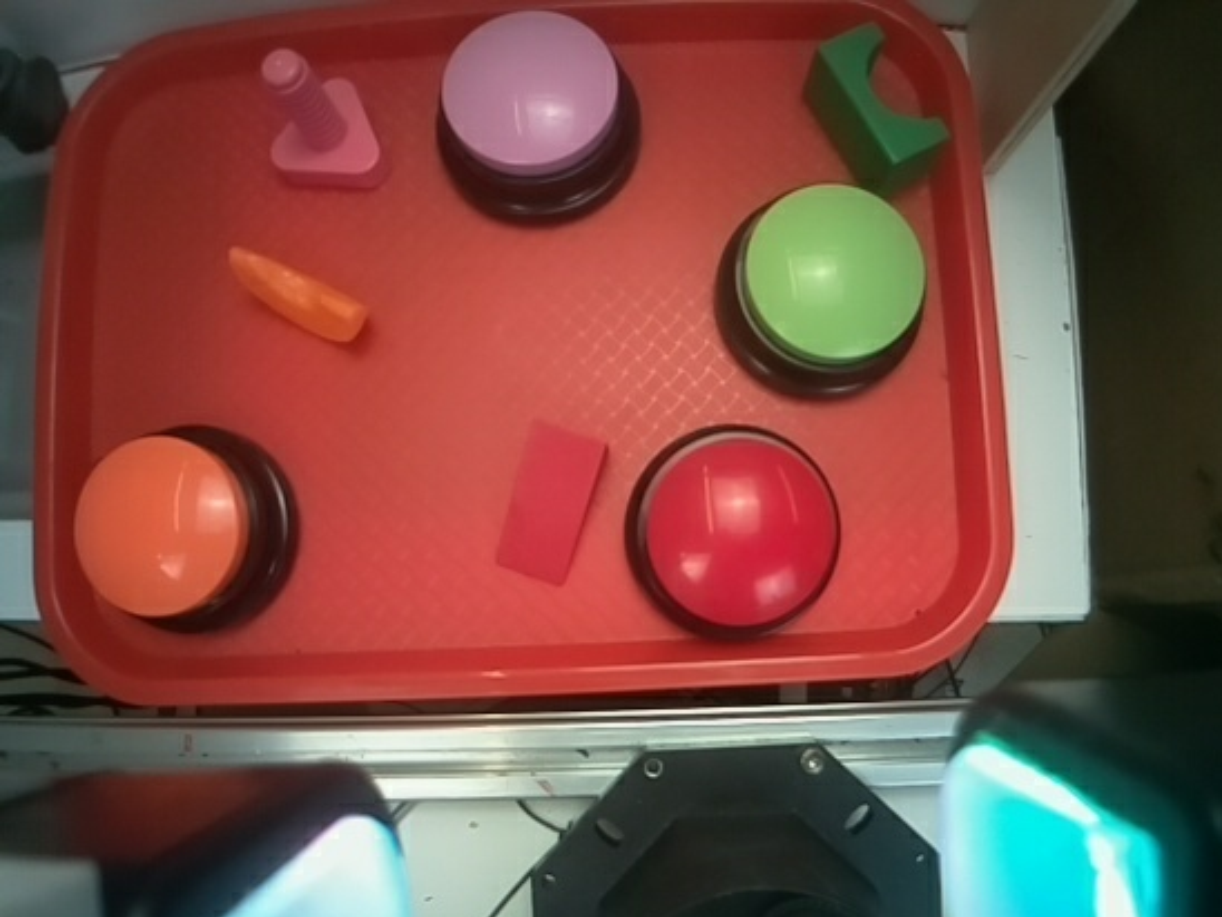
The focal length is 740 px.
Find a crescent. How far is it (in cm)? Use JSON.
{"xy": [302, 295], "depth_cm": 29.0}
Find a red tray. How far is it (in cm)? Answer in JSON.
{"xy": [935, 556], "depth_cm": 31.2}
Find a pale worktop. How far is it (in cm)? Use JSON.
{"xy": [1038, 402], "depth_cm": 32.2}
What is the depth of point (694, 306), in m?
0.315
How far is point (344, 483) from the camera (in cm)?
30.3
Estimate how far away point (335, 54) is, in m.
0.313
